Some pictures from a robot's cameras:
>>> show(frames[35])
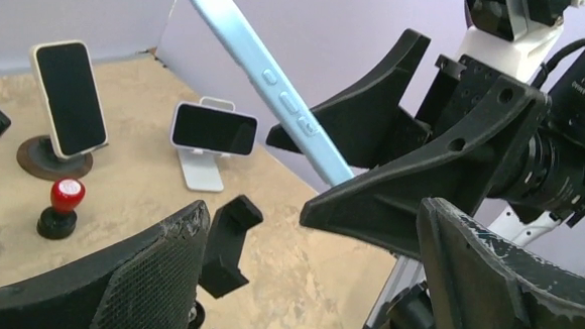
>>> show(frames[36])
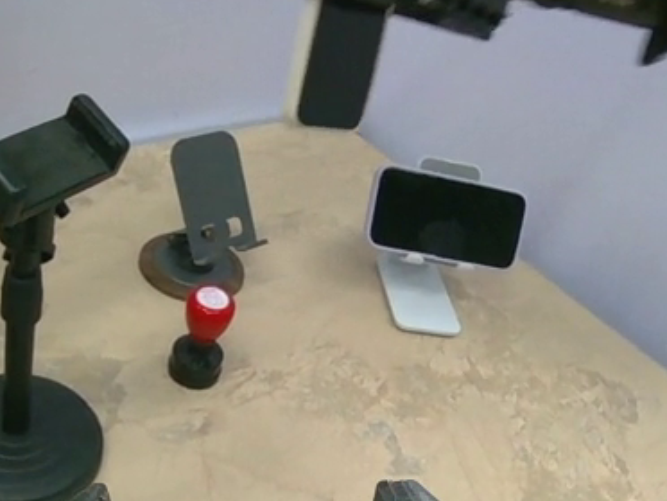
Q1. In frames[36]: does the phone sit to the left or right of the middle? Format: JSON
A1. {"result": "right"}

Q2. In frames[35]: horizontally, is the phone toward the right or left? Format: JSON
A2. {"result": "left"}

